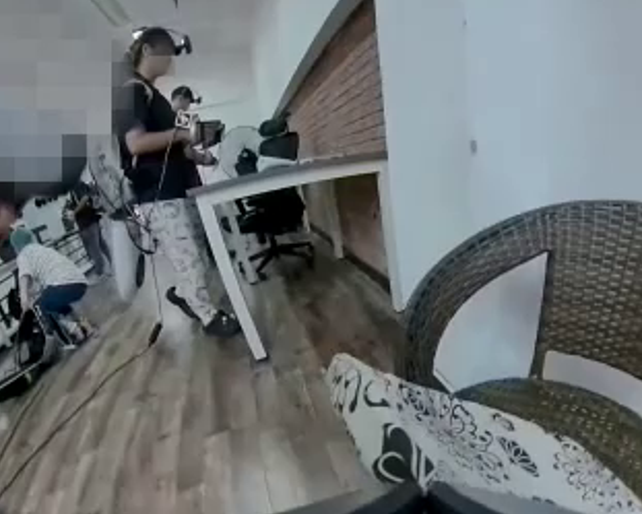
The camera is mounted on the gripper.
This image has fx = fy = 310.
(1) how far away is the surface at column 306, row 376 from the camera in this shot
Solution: It's roughly 47.2 in from the lens.
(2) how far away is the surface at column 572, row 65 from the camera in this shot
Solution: It's roughly 17.1 in from the lens.
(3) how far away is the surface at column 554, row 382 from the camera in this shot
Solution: It's roughly 15.1 in from the lens.
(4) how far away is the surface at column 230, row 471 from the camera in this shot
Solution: It's roughly 33.4 in from the lens.
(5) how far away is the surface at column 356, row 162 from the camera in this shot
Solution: It's roughly 50.8 in from the lens.
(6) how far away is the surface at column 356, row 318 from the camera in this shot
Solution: It's roughly 60.7 in from the lens.
